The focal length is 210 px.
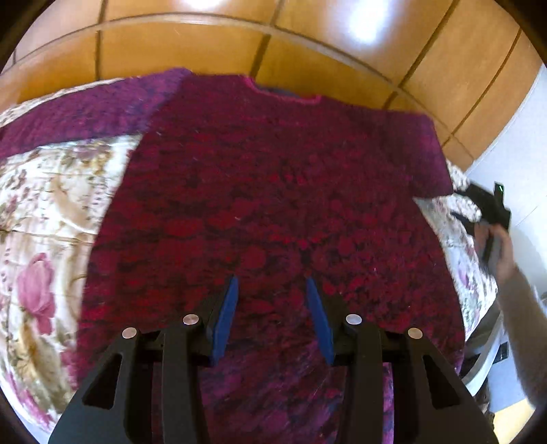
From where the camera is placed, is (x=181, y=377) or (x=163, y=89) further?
(x=163, y=89)

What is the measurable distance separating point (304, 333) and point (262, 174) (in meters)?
0.14

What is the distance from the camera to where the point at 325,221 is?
0.602 feet

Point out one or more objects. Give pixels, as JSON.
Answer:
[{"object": "pale sleeve", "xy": [520, 324]}, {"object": "floral bedspread", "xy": [51, 212]}]

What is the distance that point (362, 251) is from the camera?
17.9 cm

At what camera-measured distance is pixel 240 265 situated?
0.14 m

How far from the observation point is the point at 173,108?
0.685 ft

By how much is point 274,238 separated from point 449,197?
0.65 meters

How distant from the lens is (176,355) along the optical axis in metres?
0.05

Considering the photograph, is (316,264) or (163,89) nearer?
(316,264)

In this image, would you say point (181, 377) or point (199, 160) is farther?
point (199, 160)

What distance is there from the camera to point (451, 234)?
1.109 feet

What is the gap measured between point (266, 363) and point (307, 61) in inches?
21.12

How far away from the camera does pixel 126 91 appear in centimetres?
19.5

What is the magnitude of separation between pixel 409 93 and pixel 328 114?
402mm

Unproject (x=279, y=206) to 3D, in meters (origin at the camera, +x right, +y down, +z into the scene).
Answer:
(0.006, -0.018, 0.177)

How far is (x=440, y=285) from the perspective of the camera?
19.7 cm

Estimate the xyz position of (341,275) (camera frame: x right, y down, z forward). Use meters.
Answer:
(0.053, 0.038, 0.157)
